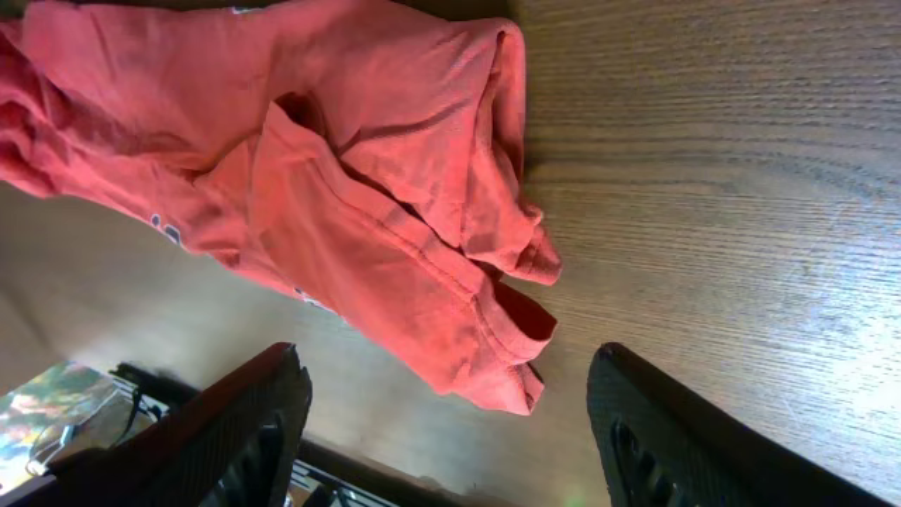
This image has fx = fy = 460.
Q: How should I move, left or right, to get my gripper in line with the red cloth at column 296, row 128?
1. left
2. right
A: 1. left
Q: Tell me the along-axis distance from the gripper's tips to the red cloth at column 296, row 128.
1. 88 mm
2. 51 mm
3. 152 mm
A: 3. 152 mm
